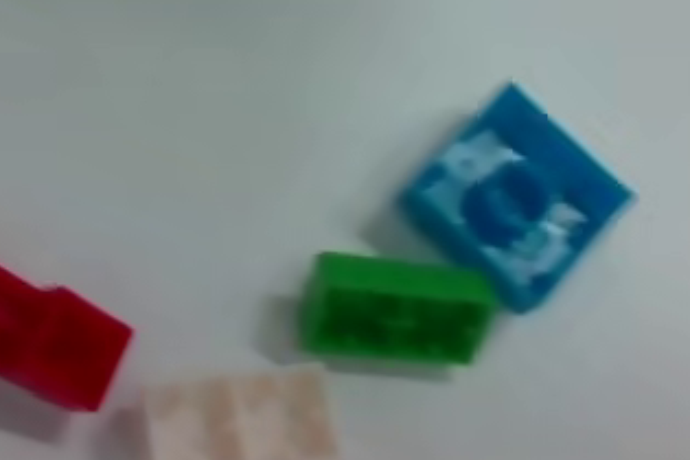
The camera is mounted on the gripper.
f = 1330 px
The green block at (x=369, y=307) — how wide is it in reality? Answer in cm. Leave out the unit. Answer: 1.8
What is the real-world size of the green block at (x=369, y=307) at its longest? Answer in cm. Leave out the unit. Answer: 3.4
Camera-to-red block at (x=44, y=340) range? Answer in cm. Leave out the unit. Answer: 22.3
